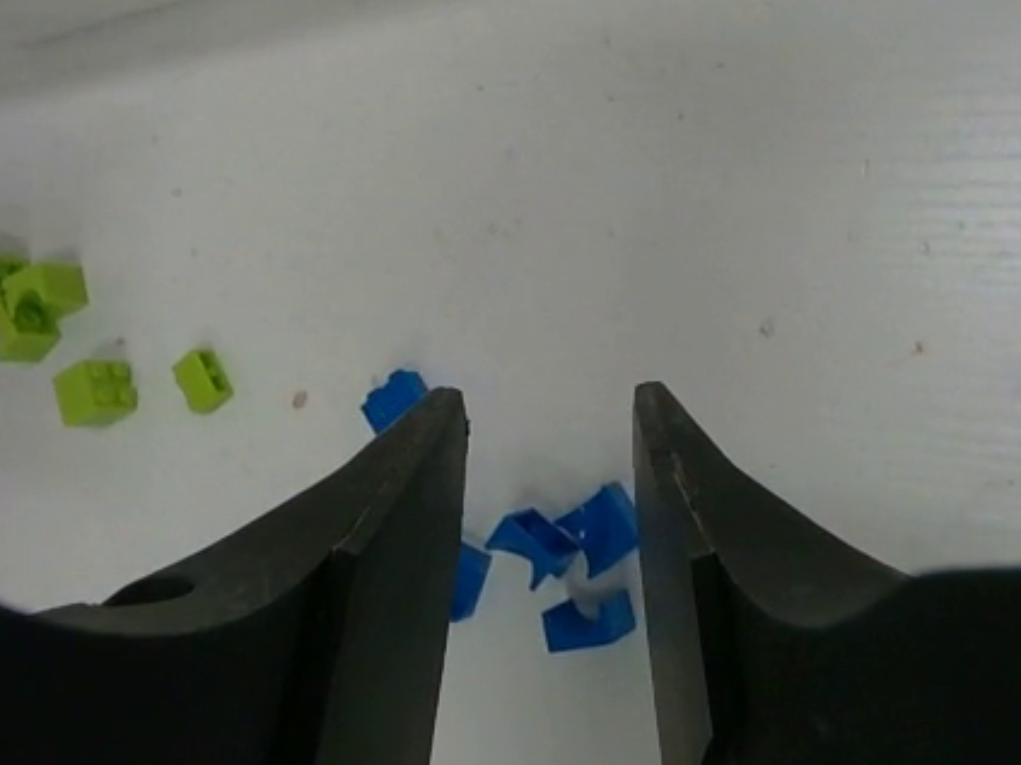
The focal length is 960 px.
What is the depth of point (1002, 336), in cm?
19.7
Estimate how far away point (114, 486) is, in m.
0.284
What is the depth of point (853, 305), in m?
0.209
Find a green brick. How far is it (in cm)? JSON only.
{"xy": [199, 372], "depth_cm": 26.8}
